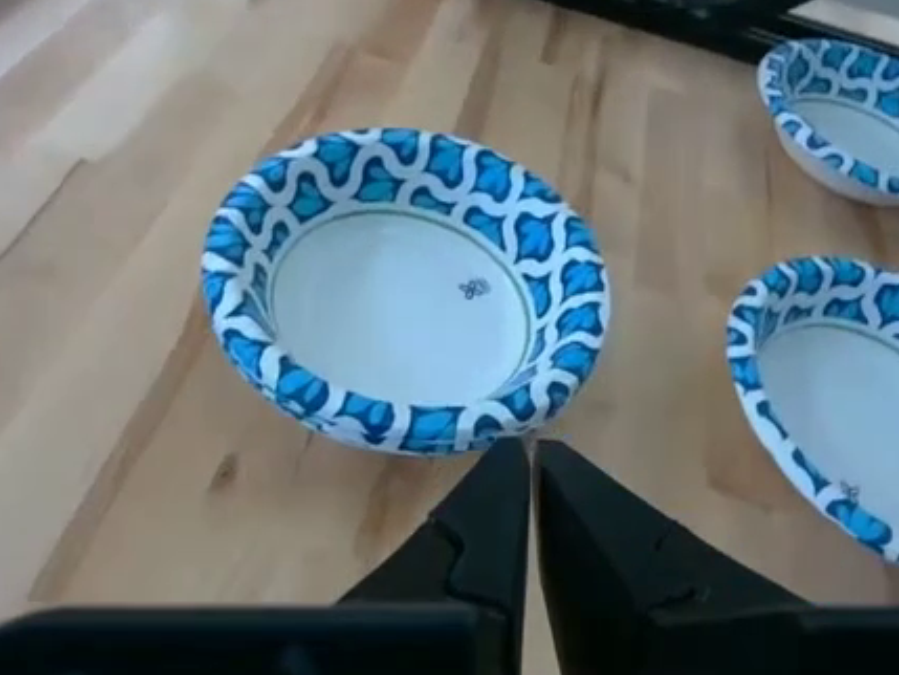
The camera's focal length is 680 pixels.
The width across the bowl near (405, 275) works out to 17.5 centimeters.
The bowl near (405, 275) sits 35.0 centimeters from the camera.
